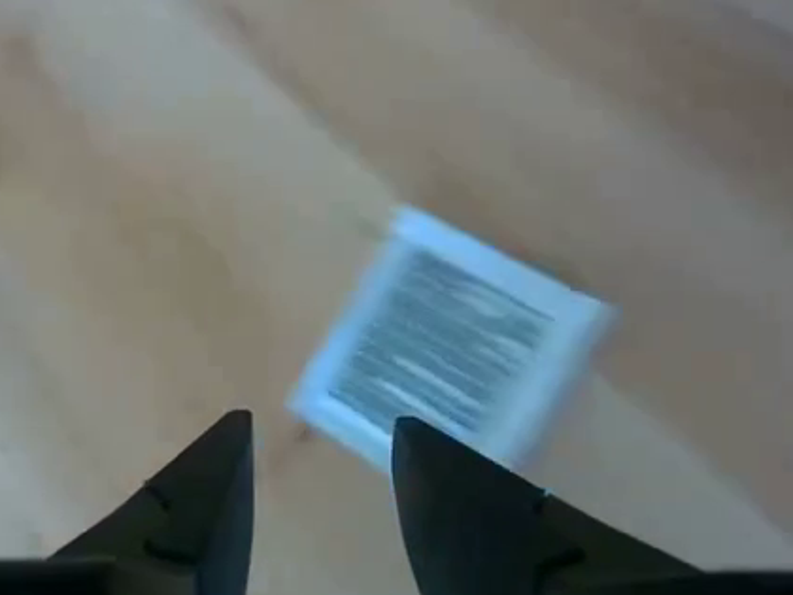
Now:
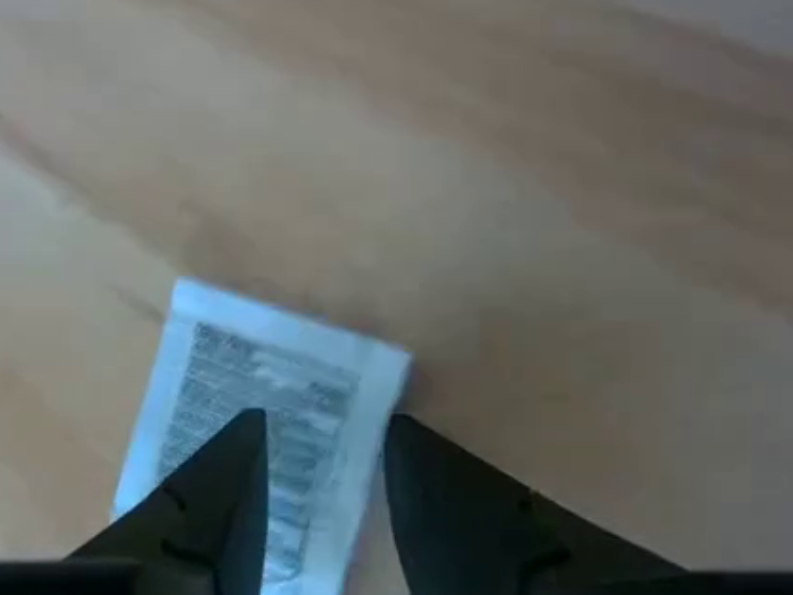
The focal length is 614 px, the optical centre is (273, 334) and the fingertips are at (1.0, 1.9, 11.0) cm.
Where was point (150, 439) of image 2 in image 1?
[348, 336]
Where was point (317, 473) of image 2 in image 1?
[499, 389]
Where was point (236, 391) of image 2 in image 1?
[443, 310]
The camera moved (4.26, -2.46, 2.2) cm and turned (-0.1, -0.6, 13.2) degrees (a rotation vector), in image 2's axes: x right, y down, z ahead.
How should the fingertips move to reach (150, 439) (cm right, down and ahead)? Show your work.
Match in image 1: (348, 336)
Lens distortion: small
Without the rotation = (348, 336) rotated by (0.1, 0.6, -13.2) degrees = (353, 317)
Parallax in x = 353 - 150 = 203 px
Pixels from centre = 353 - 273 = 80 px
Depth = (focal length × move right - pixels from centre × move ahead) / parallax = (614 × 4.26 - 80 × 2.2) / 203 = (2615.64 - 176) / 203 = 2439.64 / 203 = 12.0 cm
Right of the camera = (x - centre x) × depth / focal length = (150 - 273) × 12.0 / 614 = -2.4 cm
Down from the camera = (y - centre y) × depth / focal length = (439 - 334) × 12.0 / 614 = 2.1 cm
Offset = (right, down, depth) - fingertips = (-2.4, 2.1, 12.0) - (1.0, 1.9, 11.0) = (-3.4, 0.2, 1.0) cm
If I closed now, would that point be between the fingertips? maybe
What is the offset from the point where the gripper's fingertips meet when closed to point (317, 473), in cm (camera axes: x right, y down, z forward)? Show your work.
Match in image 1: (499, 389)
Lens distortion: small
Without the rotation = (499, 389) rotated by (0.1, 0.6, -13.2) degrees = (513, 334)
Parallax in x = 513 - 317 = 196 px
Pixels from centre = 513 - 273 = 240 px
Depth = (focal length × move right - pixels from centre × move ahead) / parallax = (614 × 4.26 - 240 × 2.2) / 196 = (2615.64 - 528) / 196 = 2087.64 / 196 = 10.7 cm
Right of the camera = (x - centre x) × depth / focal length = (317 - 273) × 10.7 / 614 = 0.8 cm
Down from the camera = (y - centre y) × depth / focal length = (473 - 334) × 10.7 / 614 = 2.4 cm
Offset = (right, down, depth) - fingertips = (0.8, 2.4, 10.7) - (1.0, 1.9, 11.0) = (-0.2, 0.5, -0.3) cm
If I closed now, would that point be between the fingertips? yes
